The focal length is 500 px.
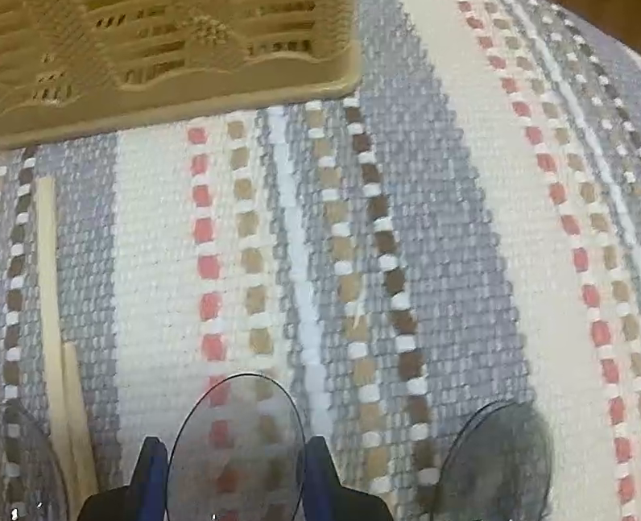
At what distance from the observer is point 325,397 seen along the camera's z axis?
0.444 feet

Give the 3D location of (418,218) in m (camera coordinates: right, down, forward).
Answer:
(0.032, -0.014, 0.159)

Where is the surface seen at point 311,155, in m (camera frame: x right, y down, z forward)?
(-0.002, -0.036, 0.168)

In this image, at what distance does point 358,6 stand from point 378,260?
0.410ft

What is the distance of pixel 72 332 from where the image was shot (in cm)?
14.1

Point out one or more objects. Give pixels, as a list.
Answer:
- clear spoon (236, 457)

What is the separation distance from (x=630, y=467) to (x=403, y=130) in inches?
5.42

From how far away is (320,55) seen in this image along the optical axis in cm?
16.2

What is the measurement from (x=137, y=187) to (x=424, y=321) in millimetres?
105

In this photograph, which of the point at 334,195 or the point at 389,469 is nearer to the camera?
the point at 389,469

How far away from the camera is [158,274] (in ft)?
0.490

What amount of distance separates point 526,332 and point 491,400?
0.081 ft

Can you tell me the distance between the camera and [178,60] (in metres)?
0.152

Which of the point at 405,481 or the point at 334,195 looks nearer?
the point at 405,481

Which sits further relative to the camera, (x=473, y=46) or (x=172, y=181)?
(x=473, y=46)

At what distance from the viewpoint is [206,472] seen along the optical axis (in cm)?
12.6

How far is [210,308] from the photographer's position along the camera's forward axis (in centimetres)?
14.5

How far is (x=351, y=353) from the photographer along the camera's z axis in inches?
5.54
